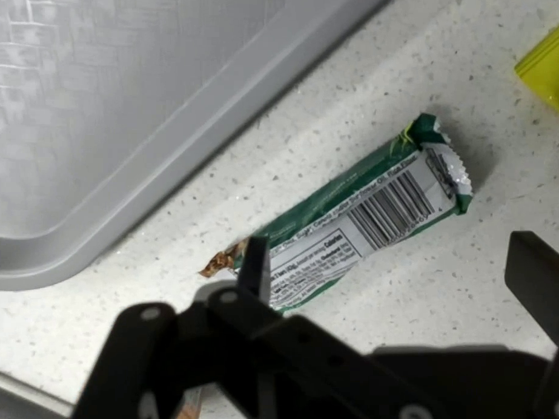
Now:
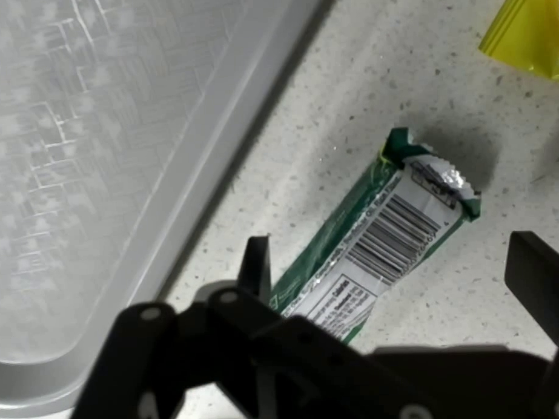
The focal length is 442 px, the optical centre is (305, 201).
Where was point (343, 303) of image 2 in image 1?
[330, 255]
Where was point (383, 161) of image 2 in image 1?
[403, 139]
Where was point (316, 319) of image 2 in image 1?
[301, 263]
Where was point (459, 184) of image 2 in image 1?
[460, 179]
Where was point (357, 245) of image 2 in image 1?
[360, 206]
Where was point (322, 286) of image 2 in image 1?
[317, 234]
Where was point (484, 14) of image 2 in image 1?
[525, 40]
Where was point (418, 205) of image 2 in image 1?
[423, 186]
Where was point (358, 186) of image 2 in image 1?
[373, 156]
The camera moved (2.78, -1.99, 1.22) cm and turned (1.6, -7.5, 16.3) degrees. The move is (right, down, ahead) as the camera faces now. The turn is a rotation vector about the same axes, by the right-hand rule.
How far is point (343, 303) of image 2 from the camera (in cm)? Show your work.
In image 1: (330, 255)
Lens distortion: small
Without the rotation = (330, 255) rotated by (-1.6, 7.5, -16.3) degrees = (405, 251)
Disparity in x = 405 - 343 = 62 px
Pixels from centre = 405 - 305 = 100 px
Depth = (focal length · move right - pixels from centre · move ahead) / disparity = (442 · 2.78 - 100 · 1.22) / 62 = (1228.76 - 122) / 62 = 1106.76 / 62 = 17.9 cm
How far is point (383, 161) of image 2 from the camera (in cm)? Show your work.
In image 1: (403, 139)
Lens distortion: small
Without the rotation = (403, 139) rotated by (-1.6, 7.5, -16.3) degrees = (444, 115)
Disparity in x = 444 - 383 = 61 px
Pixels from centre = 444 - 305 = 139 px
Depth = (focal length · move right - pixels from centre · move ahead) / disparity = (442 · 2.78 - 139 · 1.22) / 61 = (1228.76 - 169.58) / 61 = 1059.18 / 61 = 17.4 cm
